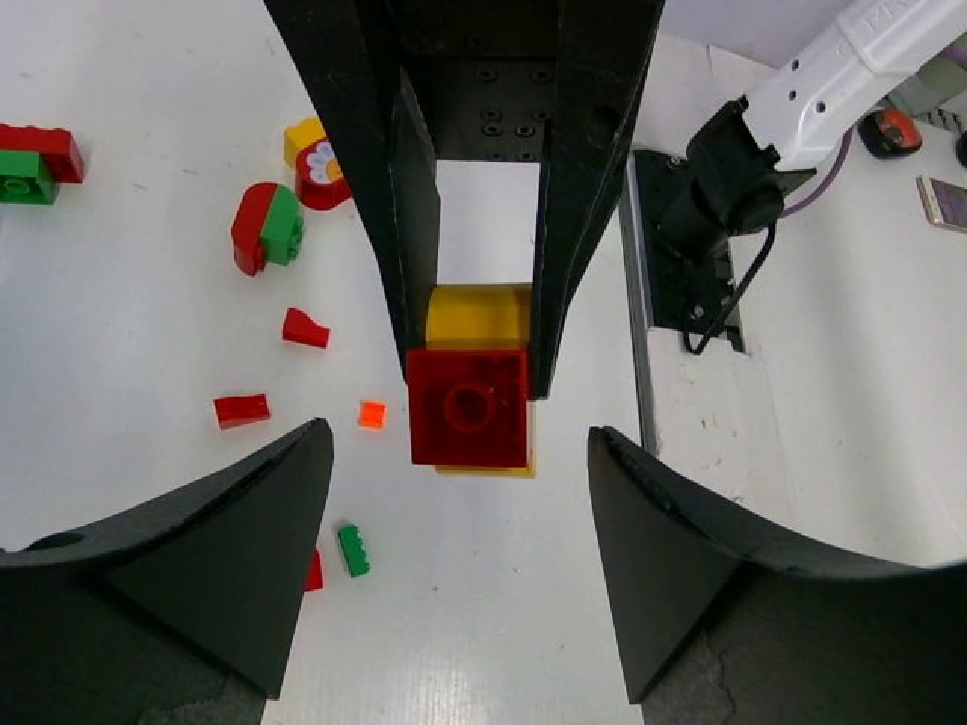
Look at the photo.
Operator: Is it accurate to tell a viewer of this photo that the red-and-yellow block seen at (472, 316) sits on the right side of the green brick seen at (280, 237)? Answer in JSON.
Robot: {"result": "yes"}
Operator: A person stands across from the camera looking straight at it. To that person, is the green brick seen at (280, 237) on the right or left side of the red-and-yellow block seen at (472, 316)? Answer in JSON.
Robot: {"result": "right"}
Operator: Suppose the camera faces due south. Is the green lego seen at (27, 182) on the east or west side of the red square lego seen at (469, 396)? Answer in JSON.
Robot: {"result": "east"}
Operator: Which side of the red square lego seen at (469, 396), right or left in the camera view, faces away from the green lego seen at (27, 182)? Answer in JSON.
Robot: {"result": "right"}
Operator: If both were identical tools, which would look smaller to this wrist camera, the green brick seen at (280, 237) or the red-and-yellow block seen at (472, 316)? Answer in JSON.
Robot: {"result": "the green brick"}
